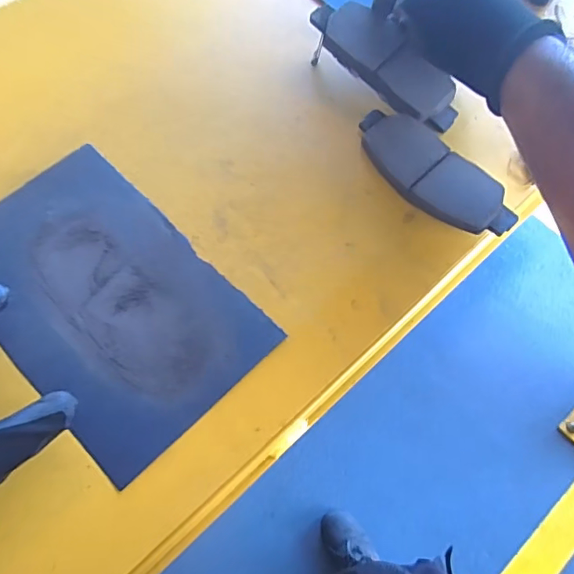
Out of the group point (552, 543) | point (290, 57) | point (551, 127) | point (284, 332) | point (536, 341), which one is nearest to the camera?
point (551, 127)

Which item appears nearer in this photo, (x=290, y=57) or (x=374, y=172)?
(x=374, y=172)

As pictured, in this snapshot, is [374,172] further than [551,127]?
Yes

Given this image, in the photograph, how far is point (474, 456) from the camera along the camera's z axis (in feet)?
4.412

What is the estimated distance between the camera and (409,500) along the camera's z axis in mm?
1323

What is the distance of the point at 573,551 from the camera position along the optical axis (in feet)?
4.209

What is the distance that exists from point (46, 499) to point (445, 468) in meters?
1.254

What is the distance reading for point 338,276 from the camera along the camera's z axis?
1.191 feet

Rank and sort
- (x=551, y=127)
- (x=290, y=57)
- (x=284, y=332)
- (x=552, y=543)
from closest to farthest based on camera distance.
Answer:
(x=551, y=127), (x=284, y=332), (x=290, y=57), (x=552, y=543)

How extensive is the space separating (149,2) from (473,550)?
136.1cm

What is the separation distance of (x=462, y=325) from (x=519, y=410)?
29.0cm

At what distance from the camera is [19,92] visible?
1.473 feet

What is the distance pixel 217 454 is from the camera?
1.048ft

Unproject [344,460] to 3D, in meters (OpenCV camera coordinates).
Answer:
(0.161, 0.474, 1.349)

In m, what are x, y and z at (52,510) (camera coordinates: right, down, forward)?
(-0.136, 0.131, 0.301)

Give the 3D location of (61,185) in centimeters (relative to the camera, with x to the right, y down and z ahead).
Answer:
(-17.1, -7.7, 40.0)

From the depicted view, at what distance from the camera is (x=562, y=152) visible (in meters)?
0.288

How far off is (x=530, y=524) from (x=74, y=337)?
4.529 ft

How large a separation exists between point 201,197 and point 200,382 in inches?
5.72

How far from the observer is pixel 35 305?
1.174 feet

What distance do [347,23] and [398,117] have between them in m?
0.089

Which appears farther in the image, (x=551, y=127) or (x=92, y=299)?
(x=92, y=299)

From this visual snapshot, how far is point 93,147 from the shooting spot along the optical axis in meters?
0.414
